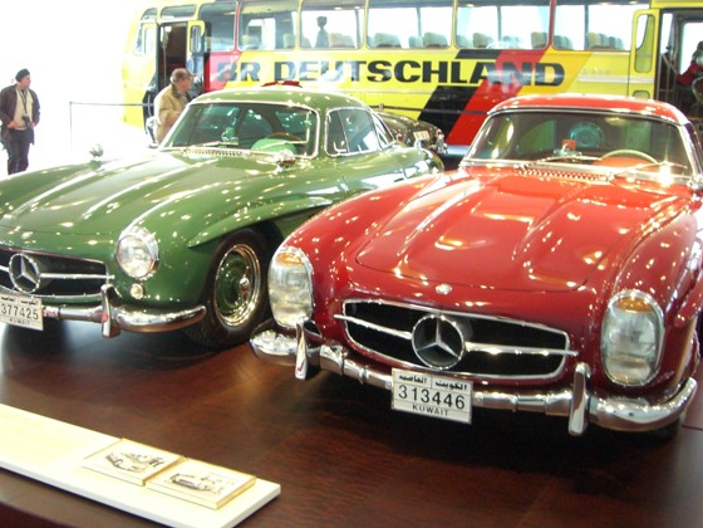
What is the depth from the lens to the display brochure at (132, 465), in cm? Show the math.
Edges: (81, 466), (182, 458)
Actual size across the view ~ 36.9 cm
Apparent size = sqrt((182 - 81)**2 + (466 - 458)**2) = 101 px
Focal length ~ 880 px
Distance from the camera = focal length * actual size / apparent size = 880 * 36.9 / 101 = 321.5 cm
